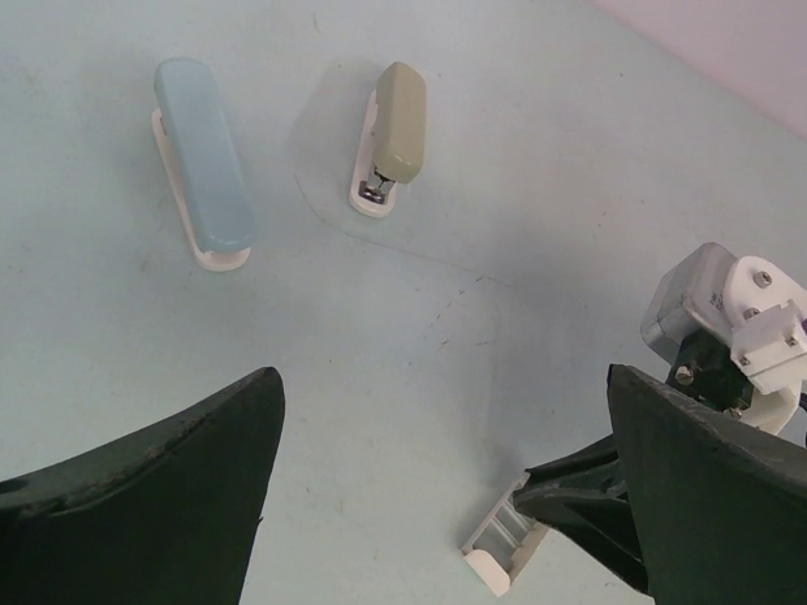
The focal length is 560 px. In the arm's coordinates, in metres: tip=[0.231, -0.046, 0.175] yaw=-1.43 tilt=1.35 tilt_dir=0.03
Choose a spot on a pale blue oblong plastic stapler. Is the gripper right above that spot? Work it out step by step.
Pale blue oblong plastic stapler: at (197, 148)
Spot straight below the gripper: (300, 478)
Error right in the image ≈ -0.081 m
Error up in the image ≈ 0.148 m
Image right, in the arm's axes = (cos(yaw), sin(yaw)) = (cos(-1.43), sin(-1.43)) = (0.140, -0.990)
Image up, in the arm's axes = (-sin(yaw), cos(yaw)) = (0.990, 0.140)
Move = error right · image right + error up · image up = -0.081 · (0.140, -0.990) + 0.148 · (0.990, 0.140) = (0.135, 0.101) m
Goal = tip + move = (0.231, -0.046) + (0.135, 0.101) = (0.366, 0.055) m
Length of the move = √(0.135² + 0.101²) = 0.169 m
Lined up (within 0.02 m)? 0.169 ≥ 0.02, so no
